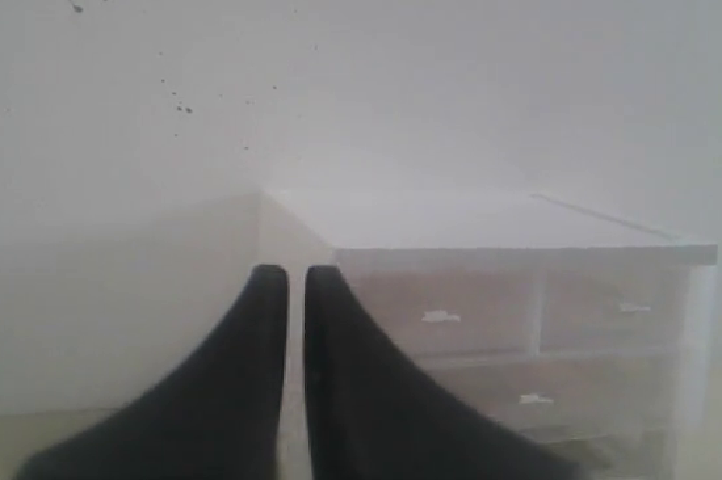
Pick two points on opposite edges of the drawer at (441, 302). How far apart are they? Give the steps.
Physical size ≈ 6.7 cm
Endpoints: (441, 272), (443, 354)
Size in the image = √((443 − 441)² + (354 − 272)²) = 82 px
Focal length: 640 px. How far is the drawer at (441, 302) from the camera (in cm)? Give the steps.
Depth = focal length × physical size / size in the image = 640 × 6.7 / 82 = 52.3 cm
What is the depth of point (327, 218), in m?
0.546
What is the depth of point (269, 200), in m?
0.618
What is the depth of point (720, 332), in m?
0.799
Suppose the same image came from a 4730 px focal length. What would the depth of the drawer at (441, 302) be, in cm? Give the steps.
Depth = focal length × physical size / size in the image = 4730 × 6.7 / 82 = 386.5 cm
